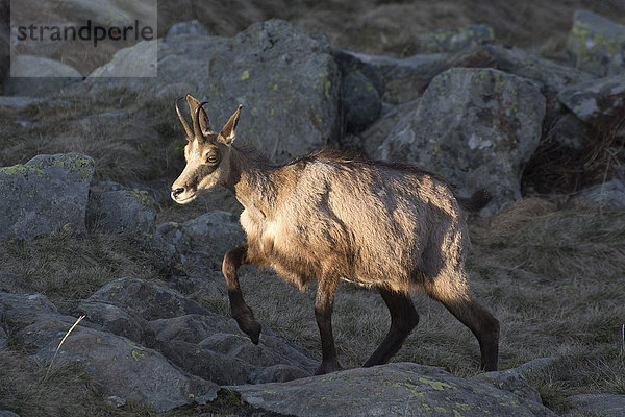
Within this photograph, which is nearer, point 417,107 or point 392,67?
point 417,107

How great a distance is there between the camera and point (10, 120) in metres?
12.9

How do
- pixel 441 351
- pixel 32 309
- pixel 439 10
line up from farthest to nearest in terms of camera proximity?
pixel 439 10 → pixel 441 351 → pixel 32 309

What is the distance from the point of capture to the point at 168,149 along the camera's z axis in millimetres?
12734

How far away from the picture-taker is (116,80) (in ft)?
51.9

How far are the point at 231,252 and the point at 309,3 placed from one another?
2153 centimetres

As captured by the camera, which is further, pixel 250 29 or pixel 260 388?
pixel 250 29

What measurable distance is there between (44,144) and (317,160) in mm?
6842

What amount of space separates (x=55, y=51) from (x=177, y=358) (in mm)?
14484

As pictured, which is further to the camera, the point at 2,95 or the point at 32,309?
the point at 2,95

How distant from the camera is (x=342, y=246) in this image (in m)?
6.55

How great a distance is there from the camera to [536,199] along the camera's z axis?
12586 mm

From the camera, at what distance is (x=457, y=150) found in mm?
12703

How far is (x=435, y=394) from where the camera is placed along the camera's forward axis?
4.71m

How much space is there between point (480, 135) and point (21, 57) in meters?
11.2

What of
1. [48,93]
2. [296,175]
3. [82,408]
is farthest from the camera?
[48,93]

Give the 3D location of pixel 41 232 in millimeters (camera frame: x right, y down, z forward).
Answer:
(-3265, 295, 8289)

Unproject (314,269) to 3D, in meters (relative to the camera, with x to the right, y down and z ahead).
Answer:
(0.01, 0.57, 6.47)

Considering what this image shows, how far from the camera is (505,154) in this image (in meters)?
12.6

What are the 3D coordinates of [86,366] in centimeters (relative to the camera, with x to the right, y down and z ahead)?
(-154, 108, 470)

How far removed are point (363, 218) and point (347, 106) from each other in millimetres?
7973

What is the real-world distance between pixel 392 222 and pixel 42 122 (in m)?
8.79

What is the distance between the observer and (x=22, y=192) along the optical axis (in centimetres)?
830
